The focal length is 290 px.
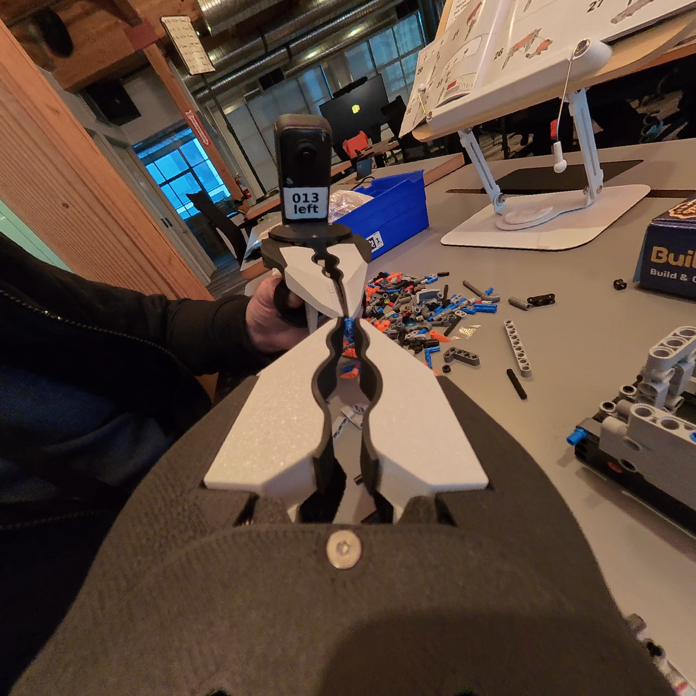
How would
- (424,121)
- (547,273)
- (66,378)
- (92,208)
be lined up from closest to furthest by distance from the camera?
(66,378), (547,273), (424,121), (92,208)

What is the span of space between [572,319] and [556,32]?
0.28 m

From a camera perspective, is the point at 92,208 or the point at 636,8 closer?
the point at 636,8

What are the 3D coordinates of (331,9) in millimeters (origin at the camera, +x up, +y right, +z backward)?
(5239, -261, -4526)

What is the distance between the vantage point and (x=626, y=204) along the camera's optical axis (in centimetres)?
35.6

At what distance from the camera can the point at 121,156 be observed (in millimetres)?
4590

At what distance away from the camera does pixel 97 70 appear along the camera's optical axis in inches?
147.54

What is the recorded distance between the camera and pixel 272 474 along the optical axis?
2.56 inches

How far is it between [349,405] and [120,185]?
2.697ft

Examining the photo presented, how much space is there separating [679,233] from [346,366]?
0.29 m

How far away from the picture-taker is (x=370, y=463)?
0.234 feet

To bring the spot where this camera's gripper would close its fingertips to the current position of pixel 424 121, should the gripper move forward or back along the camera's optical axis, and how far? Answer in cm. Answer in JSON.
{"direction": "forward", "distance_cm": 29.7}

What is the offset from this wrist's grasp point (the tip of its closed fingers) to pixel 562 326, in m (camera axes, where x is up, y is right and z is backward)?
(0.005, 0.189, -0.106)

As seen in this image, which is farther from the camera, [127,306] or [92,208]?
[92,208]

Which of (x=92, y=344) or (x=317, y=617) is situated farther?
(x=92, y=344)

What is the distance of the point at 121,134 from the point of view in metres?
4.87

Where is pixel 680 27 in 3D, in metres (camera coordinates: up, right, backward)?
(0.240, 0.248, -0.218)

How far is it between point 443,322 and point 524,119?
2.43 m

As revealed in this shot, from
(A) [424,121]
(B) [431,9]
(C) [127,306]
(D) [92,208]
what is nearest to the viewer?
(C) [127,306]

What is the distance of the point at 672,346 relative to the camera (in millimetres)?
125

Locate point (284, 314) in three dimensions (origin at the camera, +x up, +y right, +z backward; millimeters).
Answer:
(33, -62, -284)

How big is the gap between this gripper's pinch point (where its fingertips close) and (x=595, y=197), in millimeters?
428

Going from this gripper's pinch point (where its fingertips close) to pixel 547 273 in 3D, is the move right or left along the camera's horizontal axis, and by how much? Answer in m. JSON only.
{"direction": "right", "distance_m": 0.220}

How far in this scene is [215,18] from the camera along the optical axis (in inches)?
135.52

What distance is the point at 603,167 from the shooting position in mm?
473

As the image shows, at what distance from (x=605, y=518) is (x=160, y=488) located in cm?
20.3

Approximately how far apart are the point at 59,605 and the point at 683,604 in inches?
12.64
